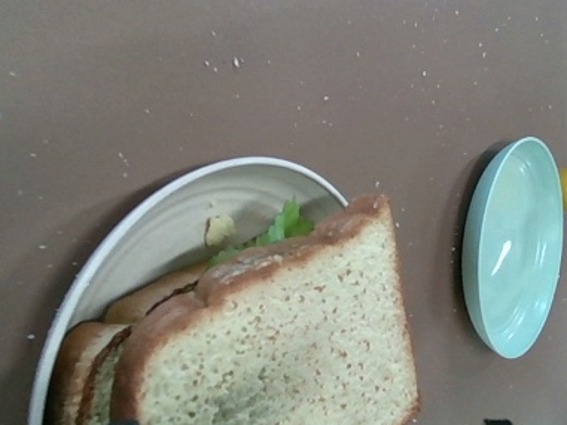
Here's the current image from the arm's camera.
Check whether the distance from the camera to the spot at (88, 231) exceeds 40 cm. No.
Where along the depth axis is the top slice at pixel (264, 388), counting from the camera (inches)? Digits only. 8.6
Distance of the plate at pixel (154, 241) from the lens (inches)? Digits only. 9.6
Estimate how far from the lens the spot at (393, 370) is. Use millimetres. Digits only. 268
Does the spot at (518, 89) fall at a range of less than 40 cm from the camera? No.
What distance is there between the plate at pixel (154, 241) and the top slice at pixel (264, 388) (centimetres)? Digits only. 7.6
